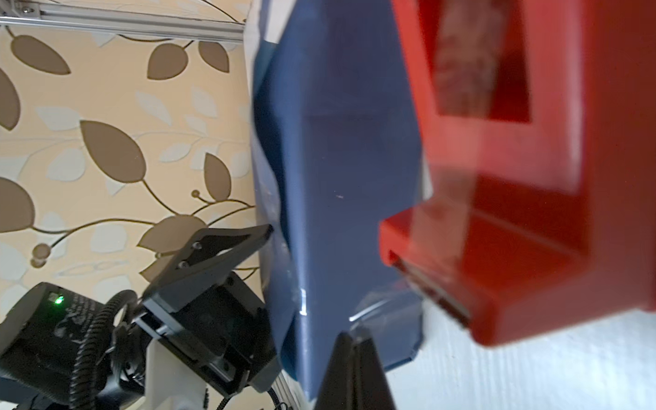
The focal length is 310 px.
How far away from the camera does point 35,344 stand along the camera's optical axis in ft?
0.807

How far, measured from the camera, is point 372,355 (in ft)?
0.277

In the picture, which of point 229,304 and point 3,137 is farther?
point 3,137

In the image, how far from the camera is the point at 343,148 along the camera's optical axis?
0.151 m

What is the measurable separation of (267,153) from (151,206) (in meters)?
0.680

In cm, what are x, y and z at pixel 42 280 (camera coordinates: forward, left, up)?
(67.9, 56.6, -13.4)

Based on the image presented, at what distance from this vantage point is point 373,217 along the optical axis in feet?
0.541

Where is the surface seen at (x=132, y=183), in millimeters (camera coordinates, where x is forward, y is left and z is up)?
(722, 431, 49)

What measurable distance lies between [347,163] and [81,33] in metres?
0.807

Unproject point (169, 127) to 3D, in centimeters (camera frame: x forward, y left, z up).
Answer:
(74.0, 36.7, 17.3)

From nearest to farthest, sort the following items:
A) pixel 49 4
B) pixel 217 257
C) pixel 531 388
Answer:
pixel 531 388 → pixel 217 257 → pixel 49 4

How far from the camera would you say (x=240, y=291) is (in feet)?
0.958

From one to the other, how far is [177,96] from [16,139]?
299 mm

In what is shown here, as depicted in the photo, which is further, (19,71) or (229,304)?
(19,71)

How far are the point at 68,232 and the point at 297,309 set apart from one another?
0.728 metres

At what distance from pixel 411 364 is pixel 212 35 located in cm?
78.7

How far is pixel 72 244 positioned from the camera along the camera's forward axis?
691mm

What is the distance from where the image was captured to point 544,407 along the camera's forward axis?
12.5 cm

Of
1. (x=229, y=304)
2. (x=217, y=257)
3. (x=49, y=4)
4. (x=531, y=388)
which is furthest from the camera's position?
(x=49, y=4)

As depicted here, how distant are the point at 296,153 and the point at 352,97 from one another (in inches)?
1.44

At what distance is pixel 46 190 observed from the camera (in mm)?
669

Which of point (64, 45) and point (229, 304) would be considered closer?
point (229, 304)

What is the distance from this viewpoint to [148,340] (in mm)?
260
